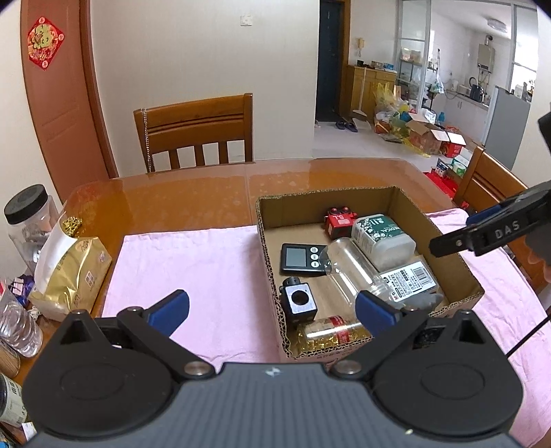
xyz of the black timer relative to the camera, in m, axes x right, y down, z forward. (0.034, 0.035, 0.350)
